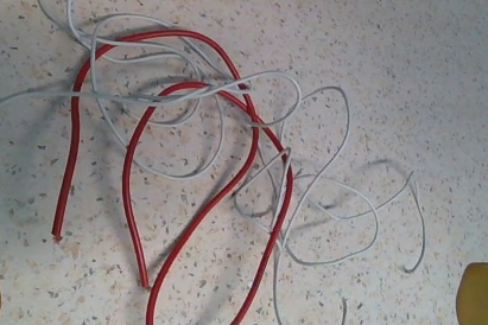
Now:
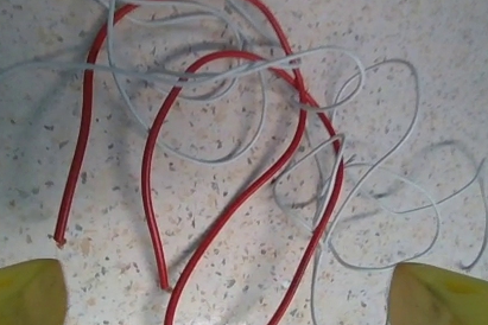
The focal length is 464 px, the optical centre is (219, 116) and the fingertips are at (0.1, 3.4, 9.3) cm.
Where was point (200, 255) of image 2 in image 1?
[173, 258]
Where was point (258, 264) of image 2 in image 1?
[225, 267]
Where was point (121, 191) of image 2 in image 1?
[104, 202]
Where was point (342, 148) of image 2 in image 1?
[289, 160]
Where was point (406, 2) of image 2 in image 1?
[336, 44]
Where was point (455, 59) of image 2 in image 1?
[382, 91]
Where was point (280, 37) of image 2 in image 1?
[233, 71]
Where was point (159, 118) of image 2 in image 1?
[135, 137]
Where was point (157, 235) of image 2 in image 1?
[137, 238]
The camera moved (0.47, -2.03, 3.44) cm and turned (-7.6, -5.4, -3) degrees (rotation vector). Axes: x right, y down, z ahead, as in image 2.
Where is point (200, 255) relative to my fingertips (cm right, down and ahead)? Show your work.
Same point in image 1: (173, 258)
Lens distortion: small
Without the rotation = (173, 258) rotated by (7.6, 5.4, 3) degrees = (212, 191)
Disparity in y = 191 - 255 = -64 px
Pixels from centre = 191 - 116 = 75 px
Depth = (focal length * move down - pixels from centre * move ahead) / disparity = (464 * (-2.03) - 75 * 3.44) / (-64) = (-941.92 - 258) / (-64) = -1199.92 / (-64) = 18.7 cm
Right of the camera = (x - centre x) * depth / focal length = (200 - 219) * 18.7 / 464 = -0.8 cm
Down from the camera = (y - centre y) * depth / focal length = (255 - 116) * 18.7 / 464 = 5.6 cm
From the fingertips = (right, down, depth) - fingertips = (-0.8, 5.6, 18.7) - (0.1, 3.4, 9.3) = (-0.9, 2.2, 9.4) cm
Between the fingers? no
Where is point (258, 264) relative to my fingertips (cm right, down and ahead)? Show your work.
Same point in image 1: (225, 267)
Lens distortion: small
Without the rotation = (225, 267) rotated by (7.6, 5.4, 3) degrees = (262, 203)
Disparity in y = 203 - 264 = -61 px
Pixels from centre = 203 - 116 = 87 px
Depth = (focal length * move down - pixels from centre * move ahead) / disparity = (464 * (-2.03) - 87 * 3.44) / (-61) = (-941.92 - 299.28) / (-61) = -1241.2 / (-61) = 20.3 cm
Right of the camera = (x - centre x) * depth / focal length = (258 - 219) * 20.3 / 464 = 1.7 cm
Down from the camera = (y - centre y) * depth / focal length = (264 - 116) * 20.3 / 464 = 6.5 cm
From the fingertips = (right, down, depth) - fingertips = (1.7, 6.5, 20.3) - (0.1, 3.4, 9.3) = (1.6, 3.1, 11.0) cm
Between the fingers? no
